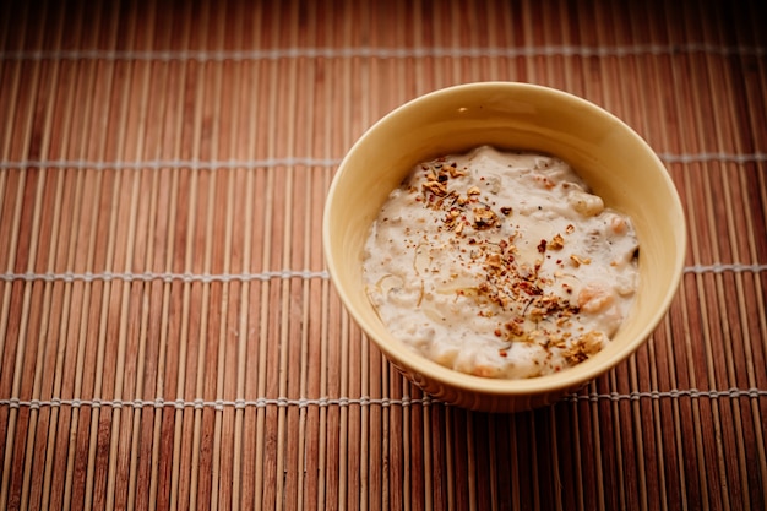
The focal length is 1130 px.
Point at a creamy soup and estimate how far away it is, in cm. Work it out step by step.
Position in the image: (501, 264)
Edges: (366, 244), (636, 283)
Span in the image = √((636 − 366)² + (283 − 244)²) = 273 px
Physical span ≈ 10.3 cm
Distance from the camera = focal length × physical span / span in the image = 1130 × 10.3 / 273 = 42.6 cm
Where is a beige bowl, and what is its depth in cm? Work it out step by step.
Position in the image: (515, 131)
Edges: (328, 200), (684, 229)
Span in the image = √((684 − 328)² + (229 − 200)²) = 357 px
Physical span ≈ 13.7 cm
Distance from the camera = focal length × physical span / span in the image = 1130 × 13.7 / 357 = 43.4 cm
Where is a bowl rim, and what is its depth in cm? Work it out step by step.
Position in the image: (487, 382)
Edges: (337, 172), (646, 341)
Span in the image = √((646 − 337)² + (341 − 172)²) = 352 px
Physical span ≈ 12.1 cm
Distance from the camera = focal length × physical span / span in the image = 1130 × 12.1 / 352 = 38.8 cm
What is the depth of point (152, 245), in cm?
49.1
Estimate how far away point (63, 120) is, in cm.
51.6
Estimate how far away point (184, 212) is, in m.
0.497
